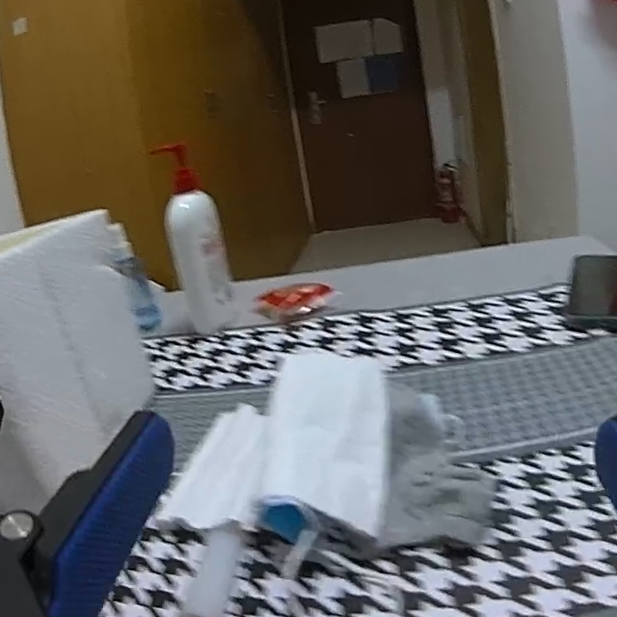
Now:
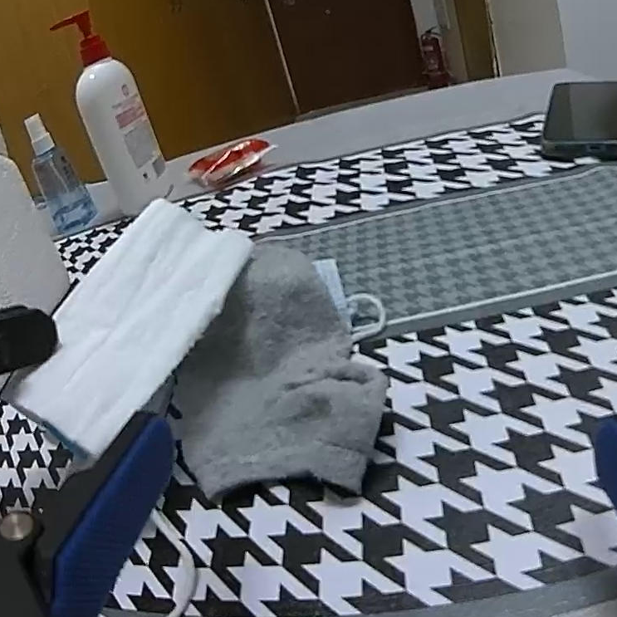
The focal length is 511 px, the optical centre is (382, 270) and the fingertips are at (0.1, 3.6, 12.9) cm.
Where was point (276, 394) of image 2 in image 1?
[406, 488]
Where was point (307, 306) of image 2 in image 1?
[417, 429]
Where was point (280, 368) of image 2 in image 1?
[401, 472]
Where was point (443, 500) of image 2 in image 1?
[503, 570]
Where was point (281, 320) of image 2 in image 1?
[400, 439]
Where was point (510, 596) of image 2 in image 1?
out of view
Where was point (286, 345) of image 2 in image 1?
[402, 456]
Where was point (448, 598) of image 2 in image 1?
out of view
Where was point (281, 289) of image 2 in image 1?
[400, 416]
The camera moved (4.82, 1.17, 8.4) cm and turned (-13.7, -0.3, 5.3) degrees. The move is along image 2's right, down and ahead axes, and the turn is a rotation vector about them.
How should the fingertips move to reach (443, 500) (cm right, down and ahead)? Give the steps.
In image 1: (503, 570)
Lens distortion: too large to triangulate
Depth by eye ~ 14.1 cm
Right of the camera ~ 1.8 cm
Down from the camera ~ 6.9 cm
From the fingertips = (right, down, depth) - fingertips = (1.8, 6.9, 14.1) - (0.1, 3.6, 12.9) = (1.7, 3.3, 1.2) cm
Would the fingertips close on that exact spot? no
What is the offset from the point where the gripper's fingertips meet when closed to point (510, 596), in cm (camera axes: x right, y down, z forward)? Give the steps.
In image 1: out of view, so can't triangulate
Depth by eye ~ 11.0 cm
Right of the camera ~ 3.3 cm
Down from the camera ~ 8.5 cm
From the fingertips = (right, down, depth) - fingertips = (3.3, 8.5, 11.0) - (0.1, 3.6, 12.9) = (3.2, 4.9, -1.9) cm
Would the fingertips close on that exact spot? no
